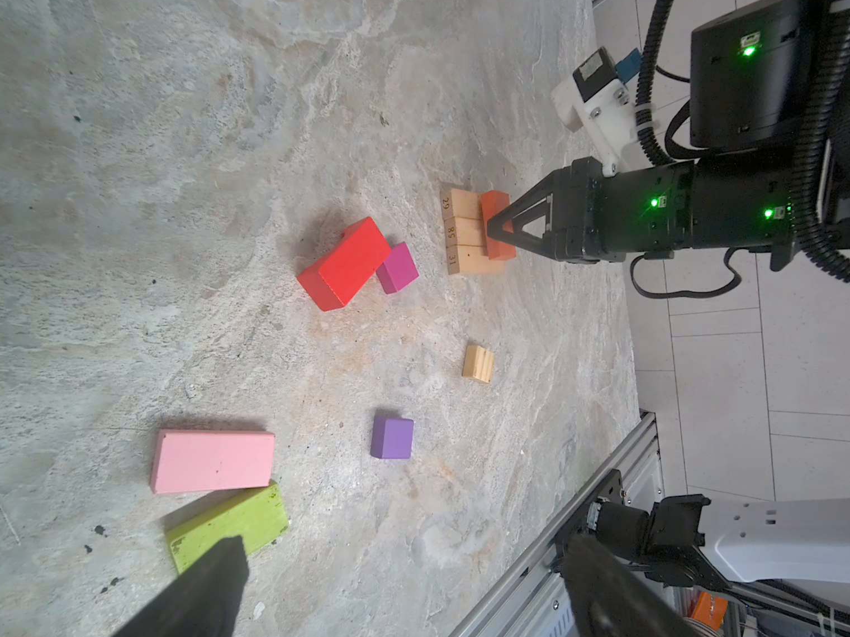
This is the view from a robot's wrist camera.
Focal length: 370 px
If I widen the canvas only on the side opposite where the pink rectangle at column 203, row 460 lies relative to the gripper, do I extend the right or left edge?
right
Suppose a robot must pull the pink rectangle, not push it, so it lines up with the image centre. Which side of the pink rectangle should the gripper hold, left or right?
right
